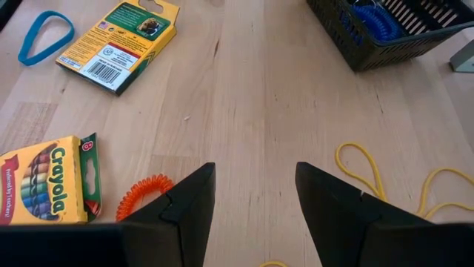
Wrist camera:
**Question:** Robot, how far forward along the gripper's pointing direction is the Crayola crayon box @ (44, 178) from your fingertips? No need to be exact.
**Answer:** around 0.06 meters

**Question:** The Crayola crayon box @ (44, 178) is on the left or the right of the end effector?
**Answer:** left

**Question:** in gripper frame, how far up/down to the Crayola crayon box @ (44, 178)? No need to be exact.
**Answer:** 0.04 meters down

